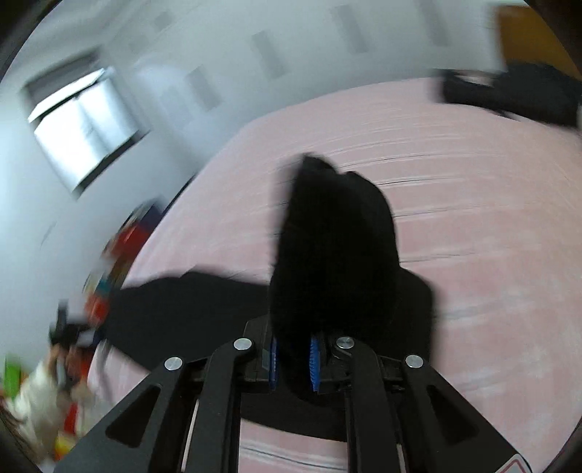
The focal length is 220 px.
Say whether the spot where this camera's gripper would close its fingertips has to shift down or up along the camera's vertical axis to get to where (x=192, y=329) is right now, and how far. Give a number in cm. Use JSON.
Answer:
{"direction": "down", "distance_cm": 8.6}

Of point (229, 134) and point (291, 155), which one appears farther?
point (229, 134)

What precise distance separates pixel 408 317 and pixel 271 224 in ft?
1.000

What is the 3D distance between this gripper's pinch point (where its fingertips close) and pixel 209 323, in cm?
20.7

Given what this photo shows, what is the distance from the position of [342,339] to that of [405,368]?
0.091ft

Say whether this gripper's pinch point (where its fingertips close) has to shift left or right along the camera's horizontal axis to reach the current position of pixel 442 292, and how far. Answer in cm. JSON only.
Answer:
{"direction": "right", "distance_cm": 17.7}

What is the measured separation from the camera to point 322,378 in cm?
6.5

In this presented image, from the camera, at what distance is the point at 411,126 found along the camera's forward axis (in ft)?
1.640

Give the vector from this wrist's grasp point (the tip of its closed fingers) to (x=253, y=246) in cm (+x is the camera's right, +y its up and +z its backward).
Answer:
(-7.2, 3.3, -28.2)

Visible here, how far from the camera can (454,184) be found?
0.314 m

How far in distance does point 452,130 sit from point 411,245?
0.408 m

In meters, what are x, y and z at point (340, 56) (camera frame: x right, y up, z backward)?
(0.373, 1.471, -1.275)

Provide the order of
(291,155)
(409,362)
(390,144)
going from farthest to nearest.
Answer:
1. (291,155)
2. (390,144)
3. (409,362)

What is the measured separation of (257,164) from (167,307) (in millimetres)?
516

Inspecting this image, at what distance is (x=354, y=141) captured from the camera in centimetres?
53.9

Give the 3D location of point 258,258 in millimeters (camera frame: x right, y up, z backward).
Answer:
(-59, -24, -386)

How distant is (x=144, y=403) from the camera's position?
1.80 inches

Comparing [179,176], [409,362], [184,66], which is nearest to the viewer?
[409,362]

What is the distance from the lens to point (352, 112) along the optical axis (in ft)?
2.357

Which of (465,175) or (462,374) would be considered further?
(465,175)

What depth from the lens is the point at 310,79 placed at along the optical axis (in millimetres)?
1474

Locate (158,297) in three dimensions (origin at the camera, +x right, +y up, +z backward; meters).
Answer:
(-0.257, -0.101, -0.369)

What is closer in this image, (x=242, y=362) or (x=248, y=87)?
(x=242, y=362)

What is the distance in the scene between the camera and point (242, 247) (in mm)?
422

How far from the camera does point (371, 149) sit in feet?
1.578

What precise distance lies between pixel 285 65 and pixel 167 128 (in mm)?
1419

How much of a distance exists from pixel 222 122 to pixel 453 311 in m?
2.244
